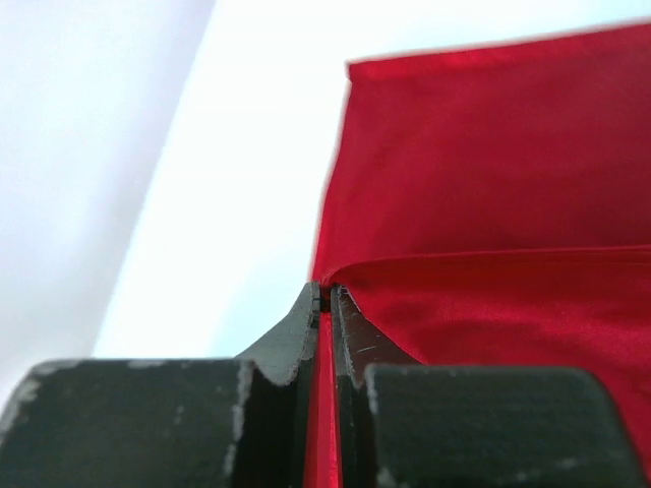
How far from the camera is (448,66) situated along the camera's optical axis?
19.8 cm

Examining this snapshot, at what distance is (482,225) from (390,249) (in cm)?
4.7

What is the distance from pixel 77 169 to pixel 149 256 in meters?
0.115

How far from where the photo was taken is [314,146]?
25.9 cm

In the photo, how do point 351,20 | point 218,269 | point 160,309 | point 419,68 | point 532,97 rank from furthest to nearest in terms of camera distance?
point 160,309
point 218,269
point 351,20
point 419,68
point 532,97

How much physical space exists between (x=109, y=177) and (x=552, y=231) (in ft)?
1.419

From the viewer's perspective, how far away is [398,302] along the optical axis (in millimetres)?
189

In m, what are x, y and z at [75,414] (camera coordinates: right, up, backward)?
(-0.021, -0.014, -0.032)

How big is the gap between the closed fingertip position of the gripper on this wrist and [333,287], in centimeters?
1.1

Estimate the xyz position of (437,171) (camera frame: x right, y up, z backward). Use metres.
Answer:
(0.052, 0.036, -0.190)

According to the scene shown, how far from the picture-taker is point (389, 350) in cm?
8.5

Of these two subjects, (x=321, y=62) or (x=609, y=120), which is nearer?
(x=609, y=120)

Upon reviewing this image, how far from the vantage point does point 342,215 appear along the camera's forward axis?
22.7 cm

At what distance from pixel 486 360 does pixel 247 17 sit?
0.338 metres

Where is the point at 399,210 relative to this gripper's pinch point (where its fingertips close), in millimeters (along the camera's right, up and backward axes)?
(36, 35, -51)

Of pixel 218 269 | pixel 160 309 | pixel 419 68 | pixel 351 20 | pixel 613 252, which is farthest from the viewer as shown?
pixel 160 309

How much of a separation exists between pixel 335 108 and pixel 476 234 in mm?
129

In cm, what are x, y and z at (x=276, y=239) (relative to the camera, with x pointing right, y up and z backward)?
(-3.7, 0.5, -27.4)

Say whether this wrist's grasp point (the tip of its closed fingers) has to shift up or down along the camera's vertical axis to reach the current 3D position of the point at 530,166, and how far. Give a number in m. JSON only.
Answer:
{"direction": "up", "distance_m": 0.051}

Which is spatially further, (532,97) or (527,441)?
(532,97)

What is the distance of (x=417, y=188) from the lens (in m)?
0.195

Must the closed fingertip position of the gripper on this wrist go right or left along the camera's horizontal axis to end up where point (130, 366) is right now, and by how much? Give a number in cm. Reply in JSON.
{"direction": "left", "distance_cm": 1.6}

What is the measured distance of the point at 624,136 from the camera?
14.5cm

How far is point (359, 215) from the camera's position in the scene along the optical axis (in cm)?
21.8

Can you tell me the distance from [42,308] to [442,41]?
500mm

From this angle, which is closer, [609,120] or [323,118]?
[609,120]

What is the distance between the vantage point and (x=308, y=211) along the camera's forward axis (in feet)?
0.835
